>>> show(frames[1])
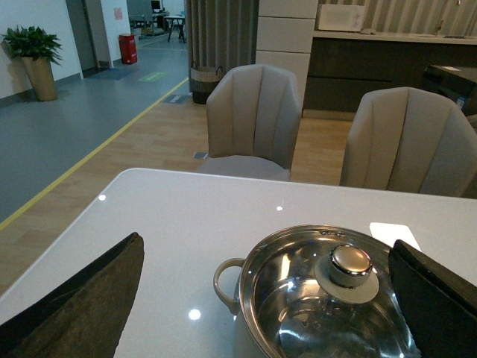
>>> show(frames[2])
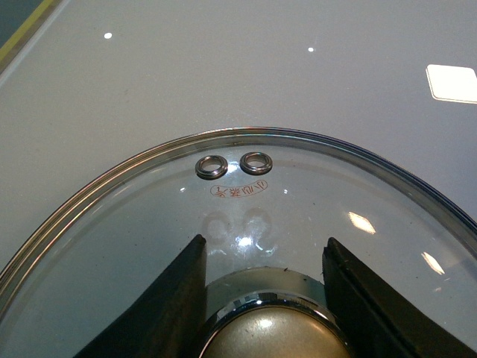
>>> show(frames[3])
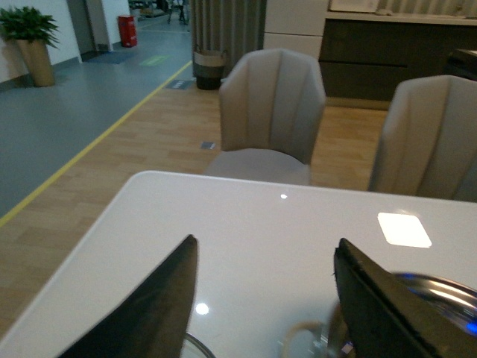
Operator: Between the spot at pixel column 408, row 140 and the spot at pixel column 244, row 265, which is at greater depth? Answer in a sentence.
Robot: Comparing the spot at pixel column 408, row 140 with the spot at pixel column 244, row 265, the object at greater depth is the spot at pixel column 408, row 140.
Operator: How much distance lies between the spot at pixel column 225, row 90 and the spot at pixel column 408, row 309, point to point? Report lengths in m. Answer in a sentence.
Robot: The segment joining the spot at pixel column 225, row 90 and the spot at pixel column 408, row 309 has a length of 1.331 m.
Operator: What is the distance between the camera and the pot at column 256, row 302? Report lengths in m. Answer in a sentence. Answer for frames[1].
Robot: The estimated depth of the pot at column 256, row 302 from the camera is 0.349 m.
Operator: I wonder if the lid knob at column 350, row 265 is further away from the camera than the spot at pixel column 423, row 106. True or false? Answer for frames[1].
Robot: false
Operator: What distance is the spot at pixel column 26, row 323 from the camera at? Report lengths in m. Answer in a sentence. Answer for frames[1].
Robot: The camera sees the spot at pixel column 26, row 323 at a depth of 0.061 m.
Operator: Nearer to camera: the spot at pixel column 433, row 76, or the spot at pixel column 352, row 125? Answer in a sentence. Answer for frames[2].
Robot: The nearer to the camera, of the spot at pixel column 433, row 76 and the spot at pixel column 352, row 125, is the spot at pixel column 352, row 125.
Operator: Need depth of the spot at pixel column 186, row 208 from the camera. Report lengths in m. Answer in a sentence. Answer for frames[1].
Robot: The depth of the spot at pixel column 186, row 208 is 0.739 m.
